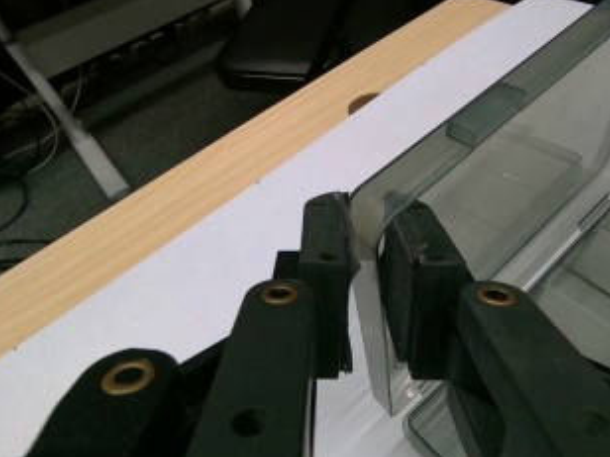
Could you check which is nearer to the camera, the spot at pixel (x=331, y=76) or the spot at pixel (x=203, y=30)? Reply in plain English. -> The nearer to the camera, of the spot at pixel (x=331, y=76) and the spot at pixel (x=203, y=30), is the spot at pixel (x=331, y=76).
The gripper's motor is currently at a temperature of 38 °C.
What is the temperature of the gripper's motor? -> 38 °C
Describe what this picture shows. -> A black two-fingered gripper has its fingers on either side of the edge of a clear plastic container, over a table with a white covering.
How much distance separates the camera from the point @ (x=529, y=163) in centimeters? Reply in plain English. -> In camera coordinates, the point @ (x=529, y=163) has a depth of 16.9 cm.
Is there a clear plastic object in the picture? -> Yes, there is.
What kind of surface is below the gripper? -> A wooden table with a white covering
